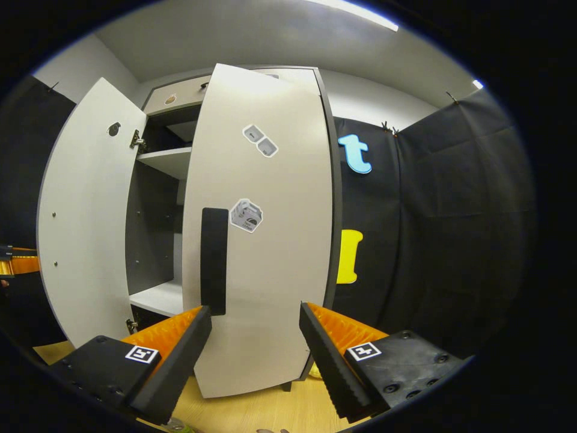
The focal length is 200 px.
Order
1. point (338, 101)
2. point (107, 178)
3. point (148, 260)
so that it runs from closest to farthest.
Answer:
point (107, 178), point (148, 260), point (338, 101)

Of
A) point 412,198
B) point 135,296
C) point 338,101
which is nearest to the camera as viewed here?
point 135,296

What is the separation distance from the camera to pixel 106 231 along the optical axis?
287 mm

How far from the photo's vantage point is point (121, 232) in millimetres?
338

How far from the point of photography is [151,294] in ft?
1.343

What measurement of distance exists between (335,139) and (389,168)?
2.744 feet

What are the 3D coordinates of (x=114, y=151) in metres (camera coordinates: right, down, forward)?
(-0.394, -0.182, 0.286)

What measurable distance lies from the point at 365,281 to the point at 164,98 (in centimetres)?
124.1

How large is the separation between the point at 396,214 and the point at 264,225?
95.1 cm

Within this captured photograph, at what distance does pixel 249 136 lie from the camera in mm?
303

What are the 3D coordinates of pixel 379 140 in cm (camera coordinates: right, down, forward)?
(59.1, -52.6, 102.2)

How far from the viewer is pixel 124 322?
29.2cm

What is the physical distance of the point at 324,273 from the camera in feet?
1.087

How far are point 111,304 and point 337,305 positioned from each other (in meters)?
0.989

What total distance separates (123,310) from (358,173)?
117.9 centimetres

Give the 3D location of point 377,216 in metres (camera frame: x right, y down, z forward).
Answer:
(0.489, -0.001, 0.968)

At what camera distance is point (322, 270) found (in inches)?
13.00

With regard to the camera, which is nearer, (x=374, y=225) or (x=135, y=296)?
(x=135, y=296)

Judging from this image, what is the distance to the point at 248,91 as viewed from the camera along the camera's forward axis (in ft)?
1.019

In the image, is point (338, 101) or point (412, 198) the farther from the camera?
point (338, 101)

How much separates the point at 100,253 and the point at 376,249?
1135 millimetres

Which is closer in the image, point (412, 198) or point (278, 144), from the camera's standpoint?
point (278, 144)

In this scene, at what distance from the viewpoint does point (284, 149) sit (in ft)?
1.057
